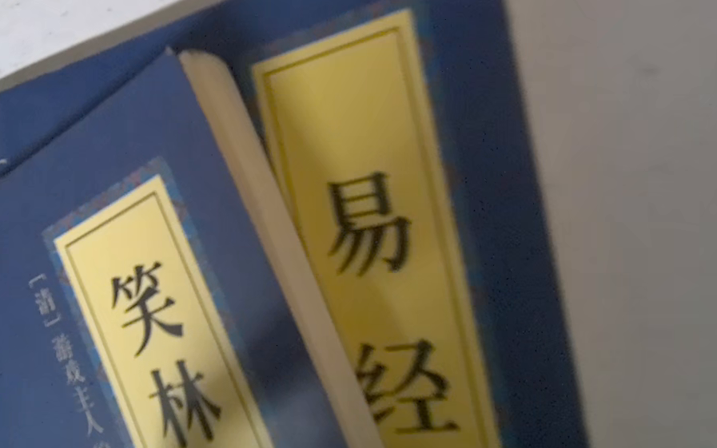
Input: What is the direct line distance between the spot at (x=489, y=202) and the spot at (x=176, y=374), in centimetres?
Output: 6.0 centimetres
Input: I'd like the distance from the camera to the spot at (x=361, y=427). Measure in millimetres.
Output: 92 millimetres
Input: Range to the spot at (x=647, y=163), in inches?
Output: 3.7 inches
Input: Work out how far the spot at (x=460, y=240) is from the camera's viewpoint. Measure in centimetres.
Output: 9.0 centimetres
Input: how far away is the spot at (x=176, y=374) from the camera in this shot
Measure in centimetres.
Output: 9.4 centimetres
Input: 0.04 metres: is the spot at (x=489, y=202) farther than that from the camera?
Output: Yep
